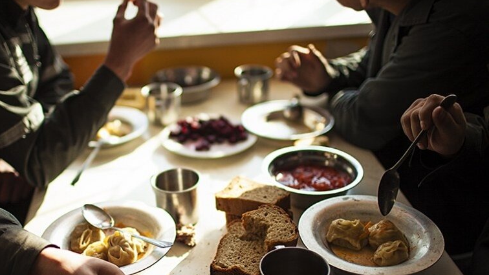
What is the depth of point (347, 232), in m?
1.140
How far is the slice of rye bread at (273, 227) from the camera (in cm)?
118.6
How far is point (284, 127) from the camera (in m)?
1.868
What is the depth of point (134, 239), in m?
1.205
